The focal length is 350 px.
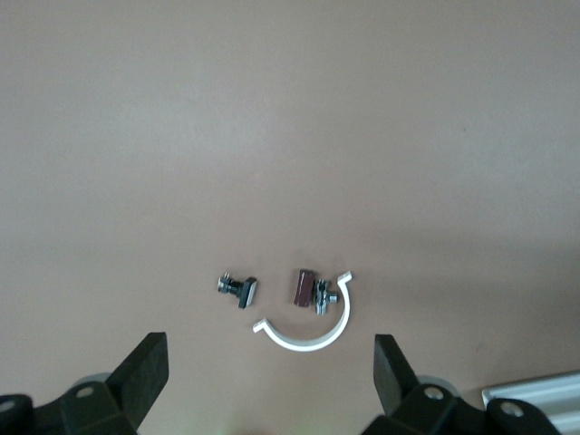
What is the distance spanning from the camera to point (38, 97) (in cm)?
60.7

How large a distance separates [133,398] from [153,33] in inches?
24.39

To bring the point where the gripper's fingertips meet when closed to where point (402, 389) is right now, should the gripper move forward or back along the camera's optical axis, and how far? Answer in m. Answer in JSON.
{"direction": "back", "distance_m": 0.050}

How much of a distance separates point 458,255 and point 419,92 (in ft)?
0.923

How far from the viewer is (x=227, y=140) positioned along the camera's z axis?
600 millimetres

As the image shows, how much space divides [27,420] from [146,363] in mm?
37

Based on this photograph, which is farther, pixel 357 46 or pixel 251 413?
pixel 251 413

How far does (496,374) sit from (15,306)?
35.45 inches

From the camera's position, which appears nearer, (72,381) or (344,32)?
(344,32)

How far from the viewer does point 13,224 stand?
0.640 meters

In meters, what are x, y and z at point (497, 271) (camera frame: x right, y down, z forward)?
(0.353, 0.086, 0.603)

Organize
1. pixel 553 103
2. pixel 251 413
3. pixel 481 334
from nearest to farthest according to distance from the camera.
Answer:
pixel 553 103 < pixel 481 334 < pixel 251 413

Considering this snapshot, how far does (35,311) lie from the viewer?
661 millimetres

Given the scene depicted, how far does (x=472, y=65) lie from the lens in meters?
0.561

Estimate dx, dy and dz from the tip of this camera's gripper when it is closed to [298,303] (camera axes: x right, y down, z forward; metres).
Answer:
(0.020, 0.079, 0.442)

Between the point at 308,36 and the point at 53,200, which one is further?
the point at 53,200

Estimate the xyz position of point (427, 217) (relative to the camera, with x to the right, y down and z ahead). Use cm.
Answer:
(22.9, -0.7, 59.8)

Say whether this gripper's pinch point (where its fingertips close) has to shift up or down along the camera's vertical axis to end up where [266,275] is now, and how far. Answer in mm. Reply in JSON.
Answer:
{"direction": "down", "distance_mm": 35}

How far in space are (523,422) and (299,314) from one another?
55.4 centimetres

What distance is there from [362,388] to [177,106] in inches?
23.67

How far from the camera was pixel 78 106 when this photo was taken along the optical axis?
0.605 m

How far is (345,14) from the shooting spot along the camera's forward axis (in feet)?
1.841

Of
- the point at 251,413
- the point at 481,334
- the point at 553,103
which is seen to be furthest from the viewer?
the point at 251,413

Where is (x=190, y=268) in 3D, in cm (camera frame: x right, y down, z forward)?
(-18.4, 8.5, 63.3)

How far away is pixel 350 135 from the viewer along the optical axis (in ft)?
1.925

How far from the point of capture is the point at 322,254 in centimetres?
61.6

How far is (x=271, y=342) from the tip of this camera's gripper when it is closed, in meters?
0.505
